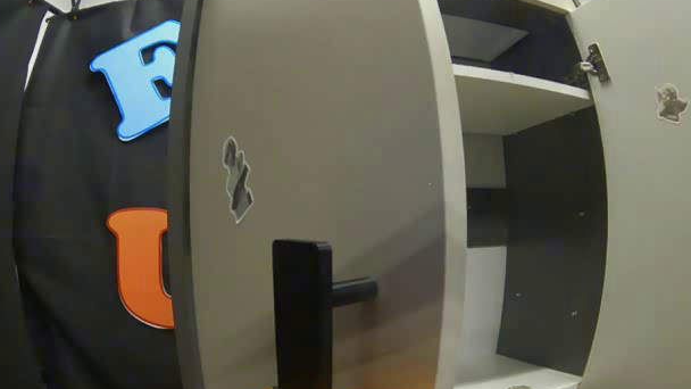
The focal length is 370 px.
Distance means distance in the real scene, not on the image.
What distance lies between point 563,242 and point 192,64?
0.503 metres

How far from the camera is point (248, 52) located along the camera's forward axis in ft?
0.713

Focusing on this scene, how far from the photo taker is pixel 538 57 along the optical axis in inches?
18.20

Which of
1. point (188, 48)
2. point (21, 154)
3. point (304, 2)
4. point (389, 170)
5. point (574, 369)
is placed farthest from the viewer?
point (21, 154)

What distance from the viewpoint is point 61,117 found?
623 millimetres

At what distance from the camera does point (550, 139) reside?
472 millimetres

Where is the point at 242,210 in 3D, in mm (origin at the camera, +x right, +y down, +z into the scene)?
(-60, 10, 207)

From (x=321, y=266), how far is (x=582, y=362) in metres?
0.448

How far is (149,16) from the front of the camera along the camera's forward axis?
0.687m

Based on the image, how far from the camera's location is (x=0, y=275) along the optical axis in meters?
0.490

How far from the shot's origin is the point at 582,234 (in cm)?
40.0

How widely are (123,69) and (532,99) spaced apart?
782 mm

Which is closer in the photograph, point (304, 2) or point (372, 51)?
point (372, 51)

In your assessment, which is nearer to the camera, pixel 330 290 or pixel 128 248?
pixel 330 290

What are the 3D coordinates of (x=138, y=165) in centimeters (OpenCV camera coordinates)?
(-41.5, -7.7, 65.0)

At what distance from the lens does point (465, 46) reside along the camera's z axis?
535 millimetres

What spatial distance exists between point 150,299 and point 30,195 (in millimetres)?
398

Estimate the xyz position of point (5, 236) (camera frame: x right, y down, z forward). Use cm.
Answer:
(-72.4, 7.3, 52.0)

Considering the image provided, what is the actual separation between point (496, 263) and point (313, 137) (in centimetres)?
52.4

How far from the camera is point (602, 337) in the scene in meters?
0.317

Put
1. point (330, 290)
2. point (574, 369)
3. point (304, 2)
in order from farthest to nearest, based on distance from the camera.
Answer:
1. point (574, 369)
2. point (304, 2)
3. point (330, 290)

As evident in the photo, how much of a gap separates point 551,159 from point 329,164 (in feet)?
1.452

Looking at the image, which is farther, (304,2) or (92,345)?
(92,345)
